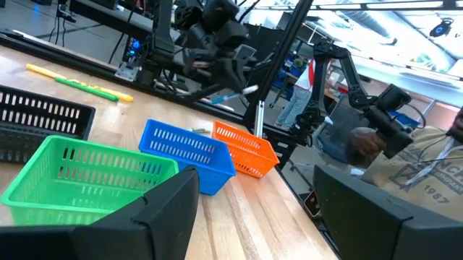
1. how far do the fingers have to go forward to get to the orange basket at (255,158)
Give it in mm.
344mm or so.
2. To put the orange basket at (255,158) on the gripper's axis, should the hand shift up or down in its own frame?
Go down.
